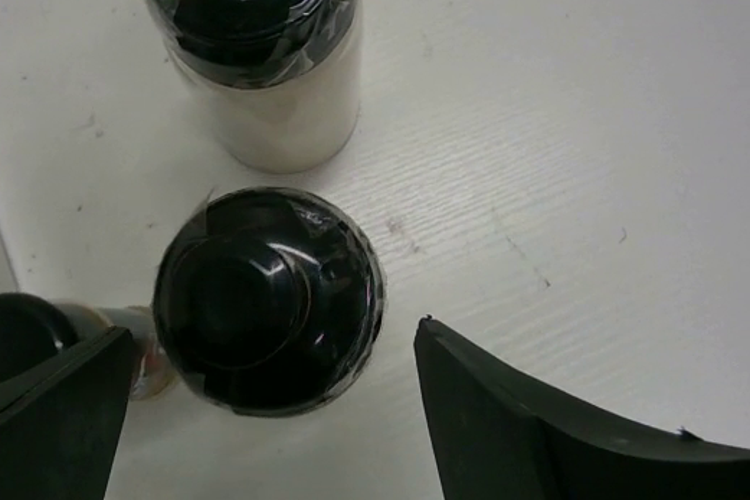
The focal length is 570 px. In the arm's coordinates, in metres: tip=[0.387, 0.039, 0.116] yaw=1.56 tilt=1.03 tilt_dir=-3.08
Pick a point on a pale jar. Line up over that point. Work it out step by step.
Pale jar: pixel (268, 56)
Spot straight below the gripper: (273, 336)
Gap right in the picture ≈ 0.001 m
Gap up in the picture ≈ 0.075 m
Picture right, in the arm's axes = (cos(yaw), sin(yaw)) = (cos(1.56), sin(1.56)) = (0.011, 1.000)
Picture up, in the arm's axes = (-sin(yaw), cos(yaw)) = (-1.000, 0.011)
Move = gap right × picture right + gap up × picture up = 0.001 × (0.011, 1.000) + 0.075 × (-1.000, 0.011) = (-0.075, 0.002) m
Goal = tip + move = (0.387, 0.039) + (-0.075, 0.002) = (0.312, 0.041) m
Distance to move = √((-0.075)² + 0.002²) = 0.075 m
Lined up before moving (within 0.02 m)? 0.075 ≥ 0.02, so no
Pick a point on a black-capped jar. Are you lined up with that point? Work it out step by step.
Black-capped jar: pixel (268, 303)
Spot straight below the gripper: (273, 336)
Gap right in the picture ≈ 0.007 m
Gap up in the picture ≈ 0.005 m
Picture right, in the arm's axes = (cos(yaw), sin(yaw)) = (cos(1.56), sin(1.56)) = (0.011, 1.000)
Picture up, in the arm's axes = (-sin(yaw), cos(yaw)) = (-1.000, 0.011)
Move = gap right × picture right + gap up × picture up = 0.007 × (0.011, 1.000) + 0.005 × (-1.000, 0.011) = (-0.005, 0.007) m
Goal = tip + move = (0.387, 0.039) + (-0.005, 0.007) = (0.382, 0.046) m
Distance to move = √((-0.005)² + 0.007²) = 0.009 m
Lined up (within 0.02 m)? 0.009 < 0.02, so yes
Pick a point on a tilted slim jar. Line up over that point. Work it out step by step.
Tilted slim jar: pixel (3, 346)
Spot straight below the gripper: (273, 336)
Gap right in the picture ≈ -0.069 m
Gap up in the picture ≈ -0.002 m
Picture right, in the arm's axes = (cos(yaw), sin(yaw)) = (cos(1.56), sin(1.56)) = (0.011, 1.000)
Picture up, in the arm's axes = (-sin(yaw), cos(yaw)) = (-1.000, 0.011)
Move = gap right × picture right + gap up × picture up = -0.069 × (0.011, 1.000) + (-0.002) × (-1.000, 0.011) = (0.001, -0.069) m
Goal = tip + move = (0.387, 0.039) + (0.001, -0.069) = (0.388, -0.030) m
Distance to move = √(0.001² + (-0.069)²) = 0.069 m
Lined up before moving (within 0.02 m)? 0.069 ≥ 0.02, so no
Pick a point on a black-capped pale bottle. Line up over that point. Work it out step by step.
Black-capped pale bottle: pixel (262, 29)
Spot straight below the gripper: (273, 336)
Gap right in the picture ≈ 0.000 m
Gap up in the picture ≈ 0.078 m
Picture right, in the arm's axes = (cos(yaw), sin(yaw)) = (cos(1.56), sin(1.56)) = (0.011, 1.000)
Picture up, in the arm's axes = (-sin(yaw), cos(yaw)) = (-1.000, 0.011)
Move = gap right × picture right + gap up × picture up = 0.000 × (0.011, 1.000) + 0.078 × (-1.000, 0.011) = (-0.078, 0.001) m
Goal = tip + move = (0.387, 0.039) + (-0.078, 0.001) = (0.309, 0.040) m
Distance to move = √((-0.078)² + 0.001²) = 0.078 m
Lined up before moving (within 0.02 m)? 0.078 ≥ 0.02, so no
